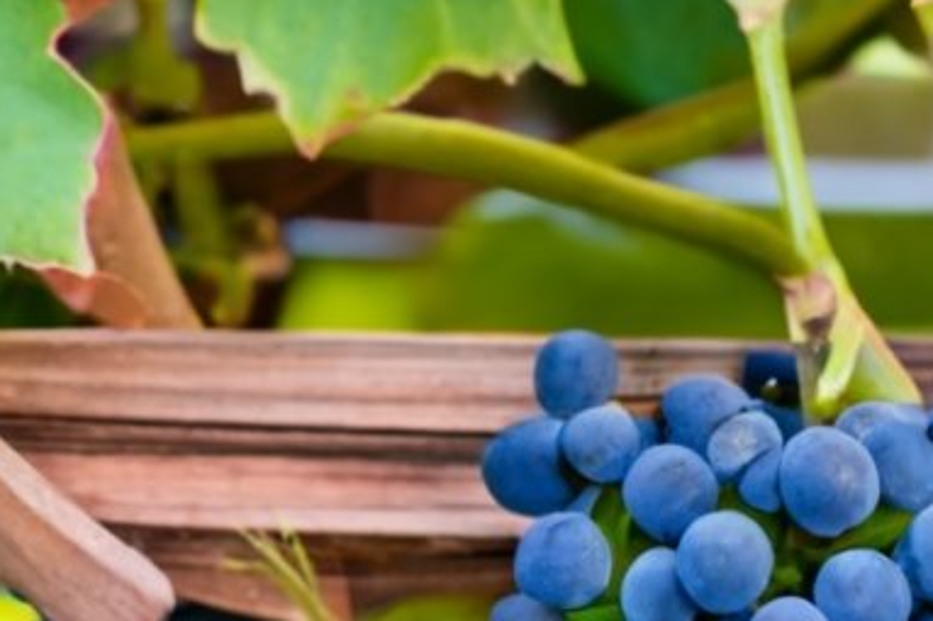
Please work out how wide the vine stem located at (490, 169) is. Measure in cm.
1.0cm.
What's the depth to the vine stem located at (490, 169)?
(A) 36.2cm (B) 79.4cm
(B)
